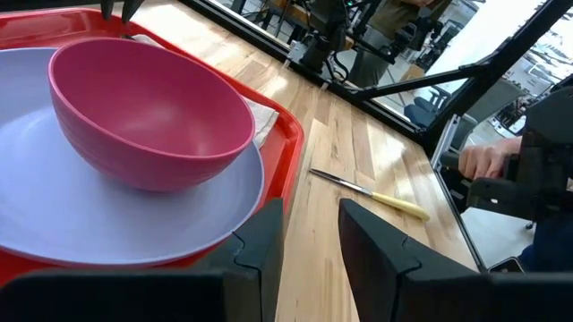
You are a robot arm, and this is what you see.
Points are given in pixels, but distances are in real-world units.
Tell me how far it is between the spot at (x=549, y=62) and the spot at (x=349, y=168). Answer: 208.9 inches
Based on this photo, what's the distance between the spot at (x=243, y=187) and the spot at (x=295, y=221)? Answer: 3.0 inches
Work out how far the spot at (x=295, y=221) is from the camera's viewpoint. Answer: 13.1 inches
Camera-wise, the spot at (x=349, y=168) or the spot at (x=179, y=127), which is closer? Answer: The spot at (x=179, y=127)
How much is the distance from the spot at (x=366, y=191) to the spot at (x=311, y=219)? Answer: 5.5 inches
